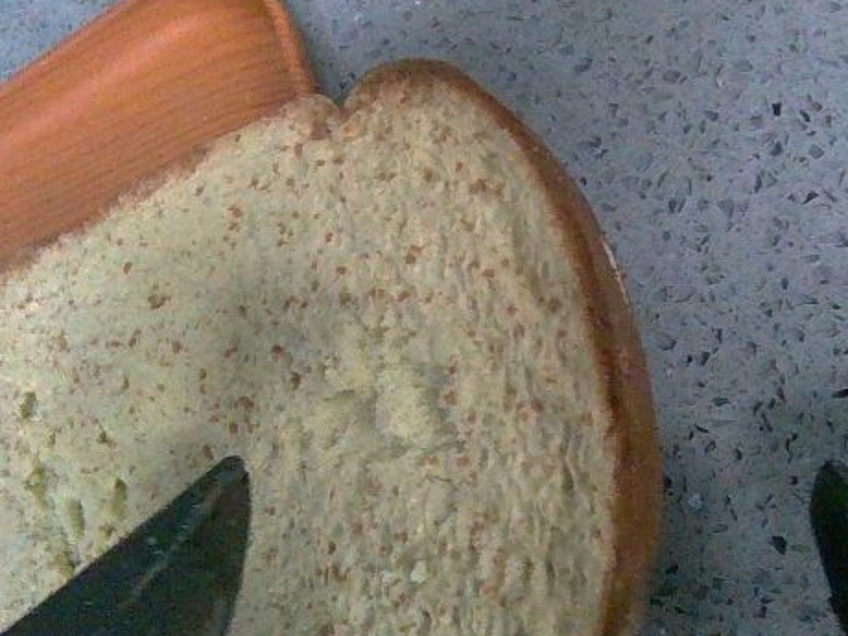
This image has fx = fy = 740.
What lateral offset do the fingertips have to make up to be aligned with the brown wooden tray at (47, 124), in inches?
Left by 4.8 inches
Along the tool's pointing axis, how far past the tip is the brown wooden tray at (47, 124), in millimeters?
118 millimeters
